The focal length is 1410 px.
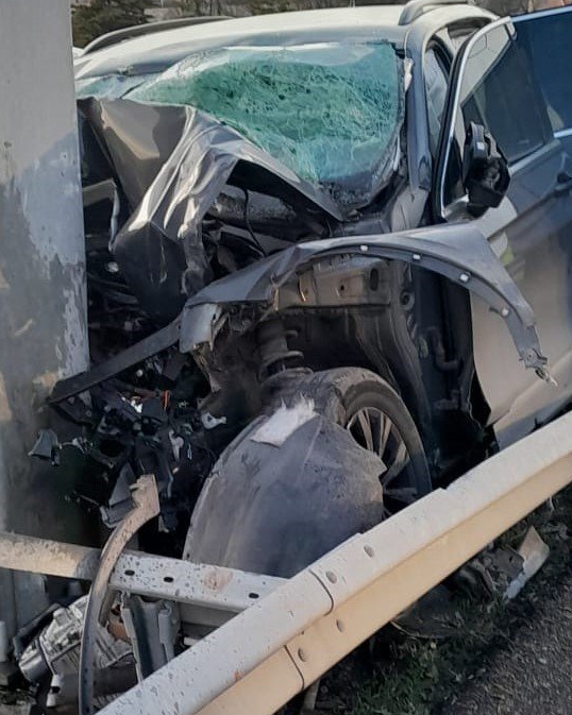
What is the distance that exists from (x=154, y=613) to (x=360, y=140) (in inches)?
84.9

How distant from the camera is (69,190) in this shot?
14.0 feet

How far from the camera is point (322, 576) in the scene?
315 cm

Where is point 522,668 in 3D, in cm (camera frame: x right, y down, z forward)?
(70, 92, 416)

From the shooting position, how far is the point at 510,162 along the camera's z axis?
5728 millimetres

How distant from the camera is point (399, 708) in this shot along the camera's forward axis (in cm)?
388

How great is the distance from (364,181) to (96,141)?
967 mm

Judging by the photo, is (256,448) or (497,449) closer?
(256,448)

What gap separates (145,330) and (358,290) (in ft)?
2.56

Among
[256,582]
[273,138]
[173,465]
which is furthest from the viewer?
[273,138]

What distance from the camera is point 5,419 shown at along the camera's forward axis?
4.06m

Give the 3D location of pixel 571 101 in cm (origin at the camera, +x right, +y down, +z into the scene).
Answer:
(124, -111, 627)

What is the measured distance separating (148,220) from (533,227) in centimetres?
166

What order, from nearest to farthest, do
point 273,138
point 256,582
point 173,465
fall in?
point 256,582, point 173,465, point 273,138

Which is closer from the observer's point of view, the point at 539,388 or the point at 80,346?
the point at 80,346

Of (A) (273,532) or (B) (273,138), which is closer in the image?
(A) (273,532)

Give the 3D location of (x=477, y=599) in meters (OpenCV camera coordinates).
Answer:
(0.62, 0.79, 4.59)

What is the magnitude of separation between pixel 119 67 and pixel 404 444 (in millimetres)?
2010

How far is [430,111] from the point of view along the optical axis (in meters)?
5.36

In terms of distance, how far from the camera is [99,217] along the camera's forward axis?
4.98 metres

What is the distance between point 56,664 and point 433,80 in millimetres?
2869

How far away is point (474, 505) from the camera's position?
3750 mm

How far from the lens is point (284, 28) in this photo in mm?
5830
